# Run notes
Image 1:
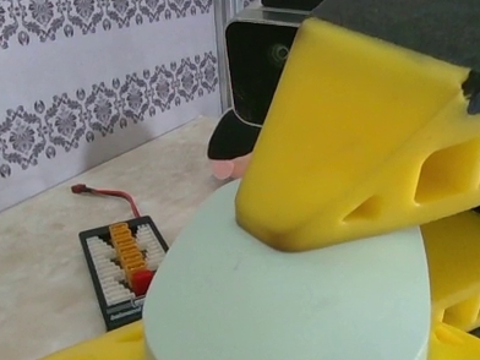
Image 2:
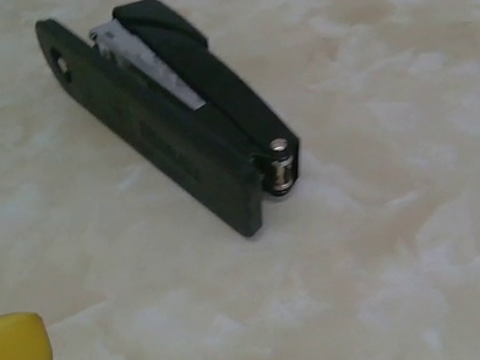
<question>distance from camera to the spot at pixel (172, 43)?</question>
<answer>23.1 cm</answer>
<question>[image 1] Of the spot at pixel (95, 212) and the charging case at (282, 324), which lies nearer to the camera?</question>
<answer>the charging case at (282, 324)</answer>
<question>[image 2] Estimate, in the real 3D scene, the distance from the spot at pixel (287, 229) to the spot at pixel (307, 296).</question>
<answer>2.9 cm</answer>
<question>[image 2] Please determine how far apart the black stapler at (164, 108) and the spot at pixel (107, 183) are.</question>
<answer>5.0 cm</answer>
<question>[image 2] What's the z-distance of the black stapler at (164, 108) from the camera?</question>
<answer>19.4 cm</answer>
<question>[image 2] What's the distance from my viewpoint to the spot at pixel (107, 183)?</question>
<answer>22.1 cm</answer>
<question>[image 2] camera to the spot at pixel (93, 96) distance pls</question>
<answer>23.0 cm</answer>
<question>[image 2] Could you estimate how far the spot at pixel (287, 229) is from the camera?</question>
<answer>19.0 cm</answer>
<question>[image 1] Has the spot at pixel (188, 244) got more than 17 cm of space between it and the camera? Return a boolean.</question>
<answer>false</answer>
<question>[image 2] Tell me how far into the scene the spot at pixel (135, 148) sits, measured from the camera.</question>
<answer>22.6 cm</answer>
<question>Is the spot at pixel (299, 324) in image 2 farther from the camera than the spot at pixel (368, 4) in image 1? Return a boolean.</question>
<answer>true</answer>
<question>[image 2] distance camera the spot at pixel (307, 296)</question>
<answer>17.1 cm</answer>
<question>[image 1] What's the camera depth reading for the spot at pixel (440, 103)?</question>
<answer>6.4 cm</answer>
